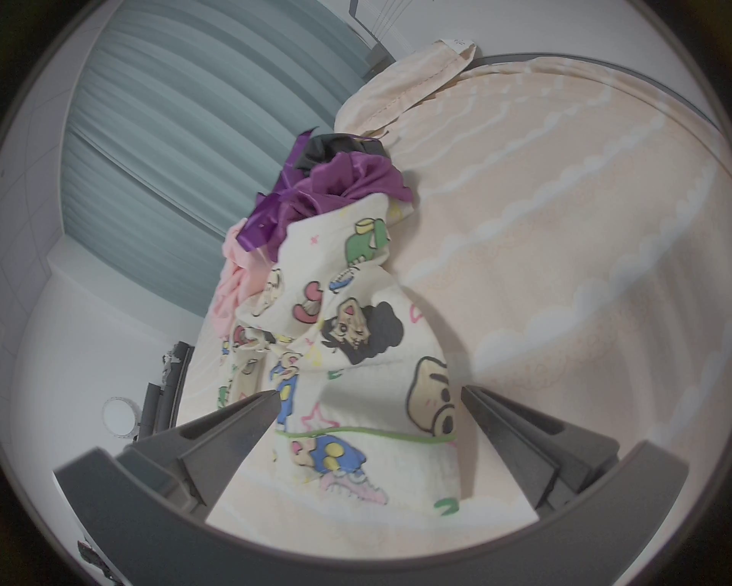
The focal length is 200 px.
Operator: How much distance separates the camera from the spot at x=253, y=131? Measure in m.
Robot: Around 0.937 m.
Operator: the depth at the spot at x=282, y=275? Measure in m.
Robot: Around 0.166 m.
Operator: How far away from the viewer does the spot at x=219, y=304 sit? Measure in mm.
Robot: Around 256 mm.
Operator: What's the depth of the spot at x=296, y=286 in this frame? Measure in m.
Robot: Around 0.150 m.
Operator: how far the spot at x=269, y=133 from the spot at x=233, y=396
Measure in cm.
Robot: Around 145.1 cm.
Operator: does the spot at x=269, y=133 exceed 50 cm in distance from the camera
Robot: Yes.
